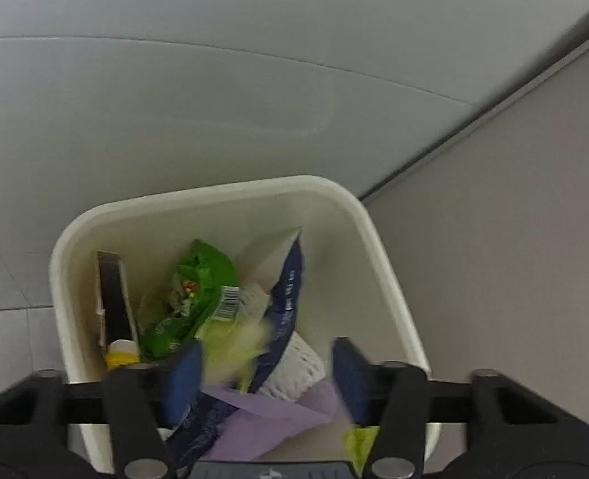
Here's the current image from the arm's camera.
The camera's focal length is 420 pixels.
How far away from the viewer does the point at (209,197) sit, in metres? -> Roughly 0.262 m.
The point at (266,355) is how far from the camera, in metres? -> Roughly 0.300 m.
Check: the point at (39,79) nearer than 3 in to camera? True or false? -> False.
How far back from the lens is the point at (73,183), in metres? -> Roughly 0.246 m.
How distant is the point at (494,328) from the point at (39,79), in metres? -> Roughly 0.320 m.
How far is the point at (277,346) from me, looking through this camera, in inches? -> Roughly 11.7 in.
